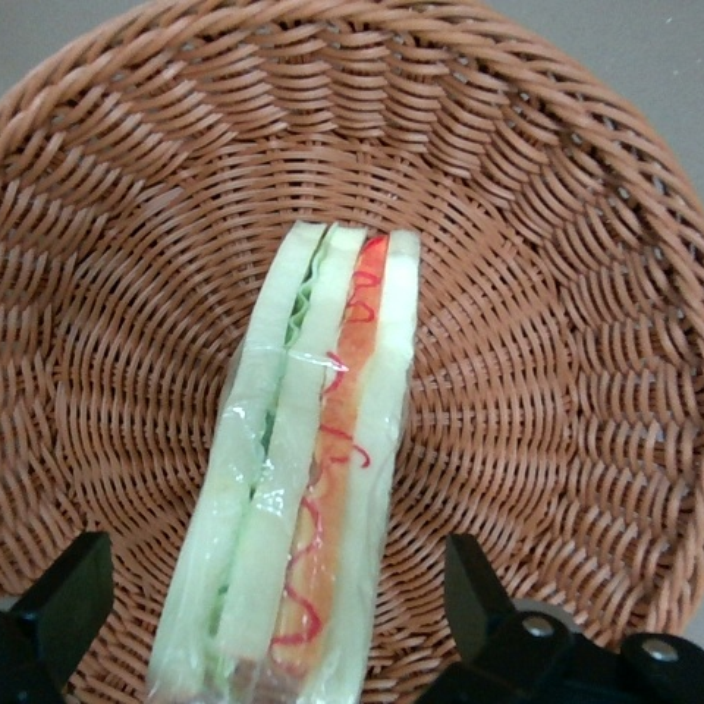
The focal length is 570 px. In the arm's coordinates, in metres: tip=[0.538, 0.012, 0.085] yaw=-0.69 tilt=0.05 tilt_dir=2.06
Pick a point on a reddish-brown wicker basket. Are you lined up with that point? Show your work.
Reddish-brown wicker basket: pixel (88, 294)
Going straight down, the gripper lands at: (283, 541)
Error right in the picture ≈ -0.086 m
Error up in the picture ≈ 0.069 m
Picture right, in the arm's axes = (cos(yaw), sin(yaw)) = (cos(-0.69), sin(-0.69)) = (0.771, -0.637)
Picture up, in the arm's axes = (-sin(yaw), cos(yaw)) = (0.637, 0.771)
Move = error right × picture right + error up × picture up = -0.086 × (0.771, -0.637) + 0.069 × (0.637, 0.771) = (-0.022, 0.108) m
New position = tip + move = (0.538, 0.012) + (-0.022, 0.108) = (0.516, 0.120) m
Distance to move = √((-0.022)² + 0.108²) = 0.110 m
Lined up (within 0.02 m)? 0.110 ≥ 0.02, so no
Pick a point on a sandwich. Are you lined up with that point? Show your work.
Sandwich: pixel (308, 470)
Going straight down, the gripper lands at: (283, 541)
Error right in the picture ≈ 0.010 m
Error up in the picture ≈ 0.027 m
Picture right, in the arm's axes = (cos(yaw), sin(yaw)) = (cos(-0.69), sin(-0.69)) = (0.771, -0.637)
Picture up, in the arm's axes = (-sin(yaw), cos(yaw)) = (0.637, 0.771)
Move = error right × picture right + error up × picture up = 0.010 × (0.771, -0.637) + 0.027 × (0.637, 0.771) = (0.025, 0.014) m
New position = tip + move = (0.538, 0.012) + (0.025, 0.014) = (0.563, 0.026) m
Distance to move = √(0.025² + 0.014²) = 0.029 m
Lined up (within 0.02 m)? 0.029 ≥ 0.02, so no
